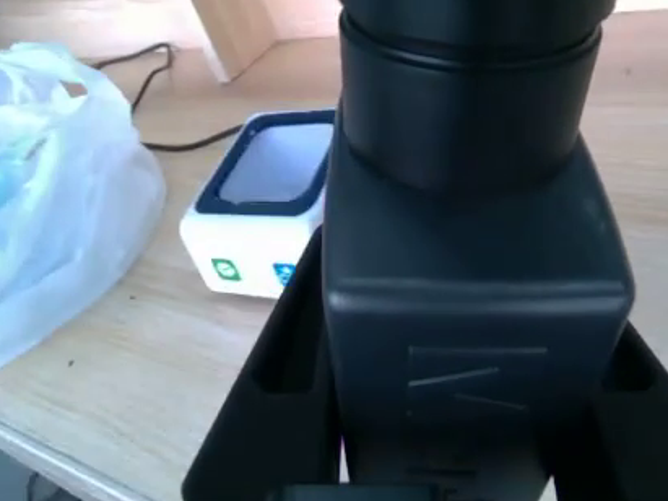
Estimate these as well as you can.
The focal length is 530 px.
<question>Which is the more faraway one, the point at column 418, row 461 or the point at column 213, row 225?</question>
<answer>The point at column 213, row 225.</answer>
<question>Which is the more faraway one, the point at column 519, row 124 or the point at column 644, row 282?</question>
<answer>The point at column 644, row 282.</answer>
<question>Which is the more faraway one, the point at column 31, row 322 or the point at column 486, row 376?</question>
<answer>The point at column 31, row 322.</answer>
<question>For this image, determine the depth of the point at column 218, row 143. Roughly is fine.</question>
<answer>About 21in.</answer>
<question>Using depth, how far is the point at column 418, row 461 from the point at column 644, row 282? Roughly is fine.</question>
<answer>About 8in.</answer>
